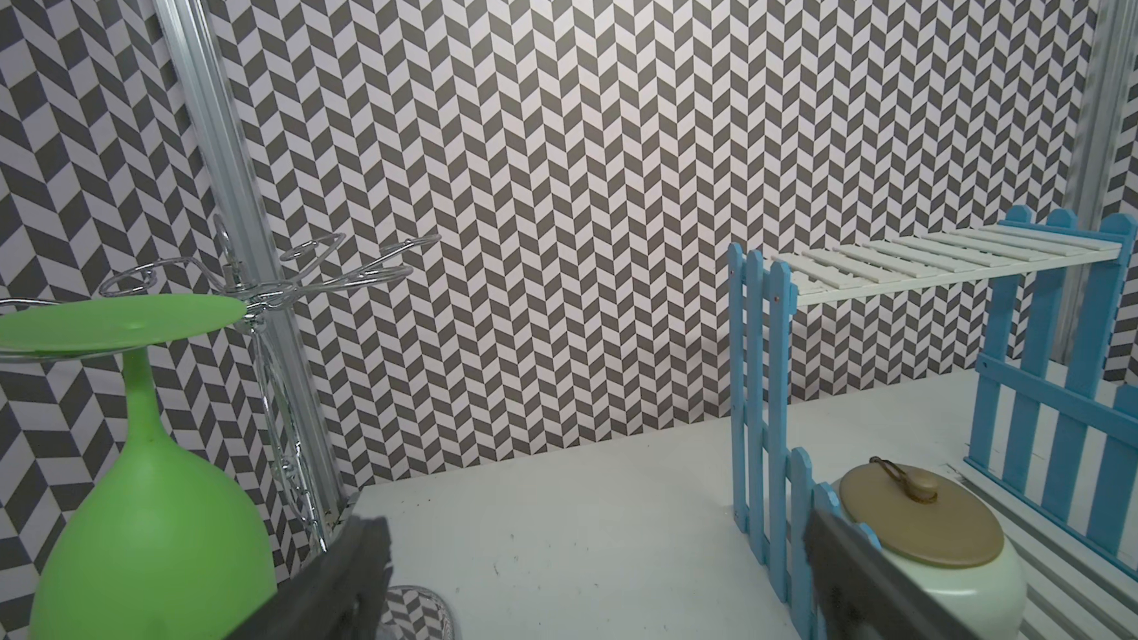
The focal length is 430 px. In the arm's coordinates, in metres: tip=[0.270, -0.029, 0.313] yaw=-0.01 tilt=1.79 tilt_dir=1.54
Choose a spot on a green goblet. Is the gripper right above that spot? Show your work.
Green goblet: pixel (151, 536)
Where the gripper would land: below the image
Offset right in the image ≈ -0.187 m
Offset up in the image ≈ 0.072 m
Image right, in the arm's axes = (cos(yaw), sin(yaw)) = (cos(-0.01), sin(-0.01)) = (1.000, -0.010)
Image up, in the arm's axes = (-sin(yaw), cos(yaw)) = (0.010, 1.000)
Move = offset right × image right + offset up × image up = -0.187 × (1.000, -0.010) + 0.072 × (0.010, 1.000) = (-0.186, 0.074) m
Target = tip + move = (0.270, -0.029) + (-0.186, 0.074) = (0.084, 0.045) m
Length of the move = √((-0.186)² + 0.074²) = 0.200 m
Lined up (within 0.02 m)? 0.200 ≥ 0.02, so no
